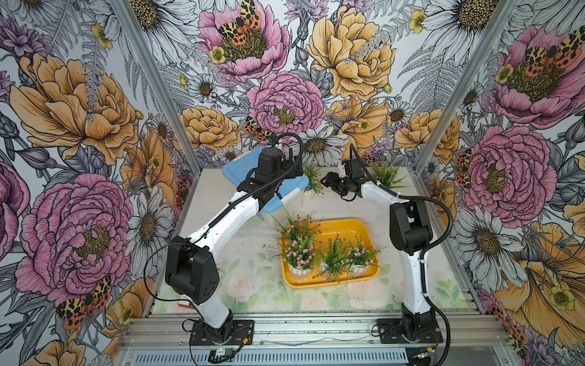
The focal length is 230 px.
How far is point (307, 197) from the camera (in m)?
1.061
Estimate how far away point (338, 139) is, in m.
1.145
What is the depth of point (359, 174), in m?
0.858
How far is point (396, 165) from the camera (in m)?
1.286
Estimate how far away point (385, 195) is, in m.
0.683
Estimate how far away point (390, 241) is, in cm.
65.3
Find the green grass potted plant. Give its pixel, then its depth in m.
(390, 176), 0.994 m
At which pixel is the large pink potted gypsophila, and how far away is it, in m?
(299, 252), 0.783 m
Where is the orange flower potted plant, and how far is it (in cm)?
(335, 260), 75.9 cm
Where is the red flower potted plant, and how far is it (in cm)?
(307, 225), 87.8 cm
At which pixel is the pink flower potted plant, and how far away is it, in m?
(360, 258), 0.770 m
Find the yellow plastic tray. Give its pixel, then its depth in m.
(351, 231), 0.975 m
